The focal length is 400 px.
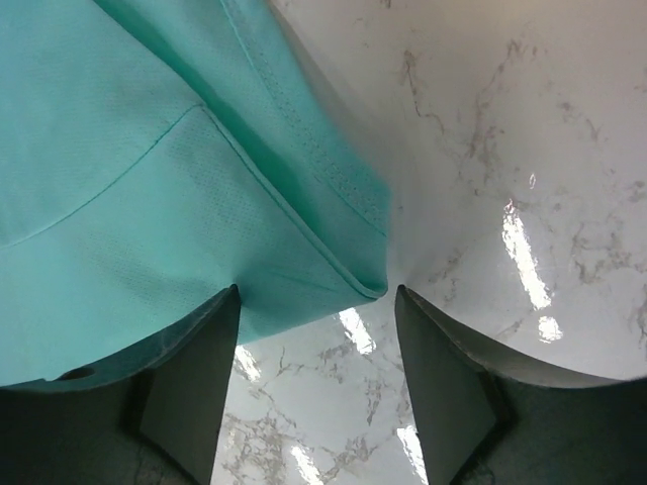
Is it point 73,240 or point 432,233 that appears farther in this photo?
point 73,240

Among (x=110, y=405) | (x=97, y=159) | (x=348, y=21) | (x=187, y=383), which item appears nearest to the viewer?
(x=110, y=405)

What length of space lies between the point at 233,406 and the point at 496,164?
16.6 cm

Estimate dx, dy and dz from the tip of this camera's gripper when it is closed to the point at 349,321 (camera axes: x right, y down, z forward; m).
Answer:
(0.014, 0.012, 0.017)

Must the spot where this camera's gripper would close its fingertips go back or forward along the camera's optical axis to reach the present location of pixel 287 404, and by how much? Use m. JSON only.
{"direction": "forward", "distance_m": 0.041}

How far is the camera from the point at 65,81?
15.4cm

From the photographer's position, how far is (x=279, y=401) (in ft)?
0.625

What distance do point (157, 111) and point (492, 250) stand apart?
0.132m

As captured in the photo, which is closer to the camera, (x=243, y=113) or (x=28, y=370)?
(x=243, y=113)

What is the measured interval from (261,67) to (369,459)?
177 mm

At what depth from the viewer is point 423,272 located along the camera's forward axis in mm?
150

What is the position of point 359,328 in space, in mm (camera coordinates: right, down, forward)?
(16, 36, 166)

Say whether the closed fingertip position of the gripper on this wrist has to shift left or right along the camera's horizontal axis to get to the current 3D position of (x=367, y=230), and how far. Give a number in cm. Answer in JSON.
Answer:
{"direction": "right", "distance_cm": 1.9}

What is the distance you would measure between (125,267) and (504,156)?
0.155m

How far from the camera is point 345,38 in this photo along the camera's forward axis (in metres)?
0.132

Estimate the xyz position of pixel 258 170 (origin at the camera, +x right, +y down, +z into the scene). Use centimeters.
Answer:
(-2.3, -2.7, 14.3)

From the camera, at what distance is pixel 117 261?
0.559 ft

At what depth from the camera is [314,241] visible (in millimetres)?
143

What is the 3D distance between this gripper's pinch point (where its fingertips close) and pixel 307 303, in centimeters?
0.4

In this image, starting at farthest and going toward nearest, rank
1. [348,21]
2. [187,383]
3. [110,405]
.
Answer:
[348,21] > [187,383] > [110,405]

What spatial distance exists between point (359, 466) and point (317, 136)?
0.509ft

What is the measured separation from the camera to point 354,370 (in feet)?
0.568

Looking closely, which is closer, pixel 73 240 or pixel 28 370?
pixel 73 240

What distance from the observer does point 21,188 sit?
0.178 m

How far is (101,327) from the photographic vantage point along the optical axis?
0.187 meters

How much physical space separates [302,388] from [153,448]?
11.6 centimetres

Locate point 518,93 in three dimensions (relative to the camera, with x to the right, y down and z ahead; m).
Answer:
(0.062, -0.047, 0.123)
